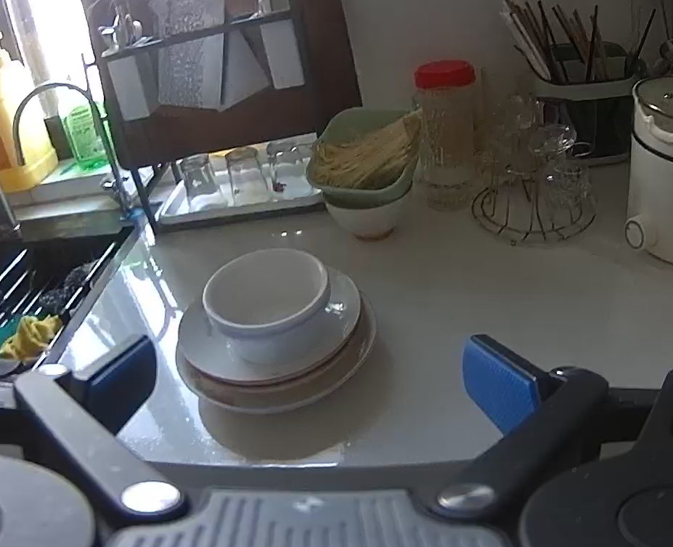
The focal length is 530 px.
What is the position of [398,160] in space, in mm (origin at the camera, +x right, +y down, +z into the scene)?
(73, -132, 622)

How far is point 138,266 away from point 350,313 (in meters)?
0.393

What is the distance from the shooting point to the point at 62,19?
3.054 feet

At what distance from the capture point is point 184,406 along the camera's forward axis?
517 millimetres

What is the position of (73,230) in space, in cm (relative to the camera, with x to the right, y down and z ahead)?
(-47.8, -6.9, 89.9)

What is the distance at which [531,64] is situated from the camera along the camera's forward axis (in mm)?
712

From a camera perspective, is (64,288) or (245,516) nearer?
(245,516)

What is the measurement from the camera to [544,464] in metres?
0.067

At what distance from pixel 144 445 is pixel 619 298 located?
0.511m

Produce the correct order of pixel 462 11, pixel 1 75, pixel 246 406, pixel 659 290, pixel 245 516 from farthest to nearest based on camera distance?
pixel 1 75 > pixel 462 11 > pixel 659 290 > pixel 246 406 > pixel 245 516

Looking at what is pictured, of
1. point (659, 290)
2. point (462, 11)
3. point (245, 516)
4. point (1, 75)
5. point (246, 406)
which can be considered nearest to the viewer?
point (245, 516)

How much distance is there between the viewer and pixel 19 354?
2.372 feet

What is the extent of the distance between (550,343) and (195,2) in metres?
0.593

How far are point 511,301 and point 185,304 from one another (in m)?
0.392

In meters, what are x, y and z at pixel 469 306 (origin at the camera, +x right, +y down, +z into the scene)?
(0.144, 0.038, 0.573)

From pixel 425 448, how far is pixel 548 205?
41.2 cm

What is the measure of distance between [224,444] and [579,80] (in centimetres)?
67.6

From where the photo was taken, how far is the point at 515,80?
0.777 m

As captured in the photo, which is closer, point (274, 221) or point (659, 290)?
point (659, 290)

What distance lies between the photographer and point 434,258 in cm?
65.9

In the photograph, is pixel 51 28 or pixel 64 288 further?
pixel 51 28

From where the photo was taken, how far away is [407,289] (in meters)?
0.618

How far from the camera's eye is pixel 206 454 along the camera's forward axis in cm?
46.3
